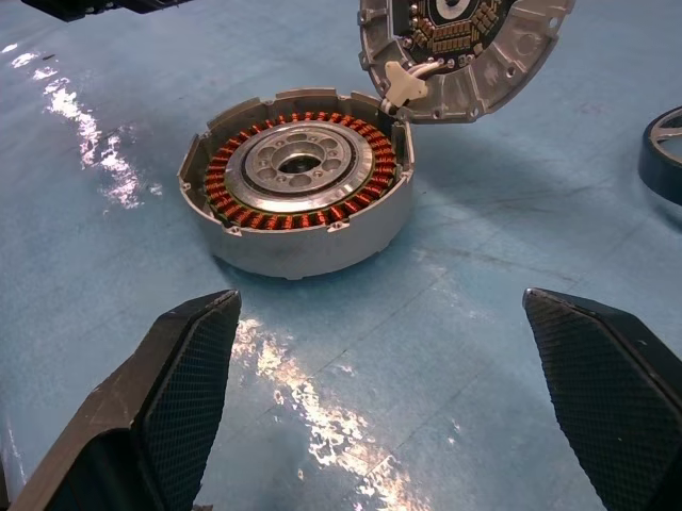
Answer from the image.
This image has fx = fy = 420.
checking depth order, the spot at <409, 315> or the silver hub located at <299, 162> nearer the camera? the spot at <409, 315>
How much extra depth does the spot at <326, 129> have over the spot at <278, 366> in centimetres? approximately 3.9 cm
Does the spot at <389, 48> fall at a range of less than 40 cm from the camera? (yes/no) yes
